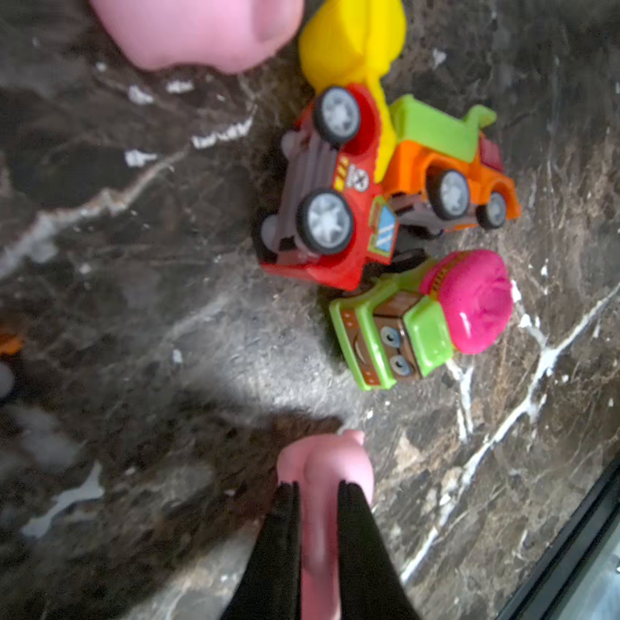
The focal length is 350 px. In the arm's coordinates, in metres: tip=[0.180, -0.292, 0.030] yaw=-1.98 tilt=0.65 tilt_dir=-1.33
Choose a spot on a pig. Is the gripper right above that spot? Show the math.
Pig: pixel (324, 455)
Spot straight below the gripper: (321, 498)
Gap right in the image: about 0.000 m
Gap up in the image: about 0.012 m
Image right, in the arm's axes = (cos(yaw), sin(yaw)) = (cos(-1.98), sin(-1.98)) = (-0.398, -0.917)
Image up, in the arm's axes = (-sin(yaw), cos(yaw)) = (0.917, -0.398)
Move = gap right * image right + gap up * image up = 0.000 * (-0.398, -0.917) + 0.012 * (0.917, -0.398) = (0.011, -0.005) m
Goal = tip + move = (0.180, -0.292) + (0.011, -0.005) = (0.191, -0.297) m
Distance to move = sqrt(0.011^2 + (-0.005)^2) = 0.012 m
Lined up (within 0.02 m)? 0.012 < 0.02, so yes
